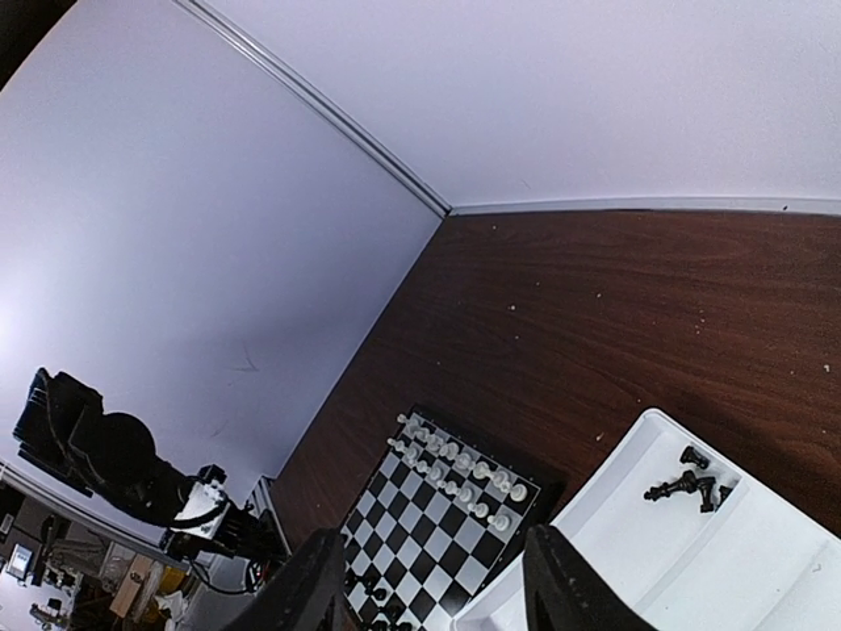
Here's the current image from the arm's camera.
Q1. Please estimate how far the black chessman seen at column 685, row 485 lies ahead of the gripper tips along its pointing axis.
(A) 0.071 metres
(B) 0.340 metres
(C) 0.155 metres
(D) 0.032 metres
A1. (C)

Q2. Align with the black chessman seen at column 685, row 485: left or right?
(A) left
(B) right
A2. (B)

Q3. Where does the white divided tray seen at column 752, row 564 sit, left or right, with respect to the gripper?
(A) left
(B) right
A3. (B)

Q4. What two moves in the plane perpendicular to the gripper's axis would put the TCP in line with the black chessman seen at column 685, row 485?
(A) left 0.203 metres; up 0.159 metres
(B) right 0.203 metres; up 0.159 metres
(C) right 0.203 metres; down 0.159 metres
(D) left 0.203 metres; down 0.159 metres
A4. (C)

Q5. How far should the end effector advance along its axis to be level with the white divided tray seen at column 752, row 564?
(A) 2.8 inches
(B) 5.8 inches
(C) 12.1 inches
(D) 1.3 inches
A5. (A)

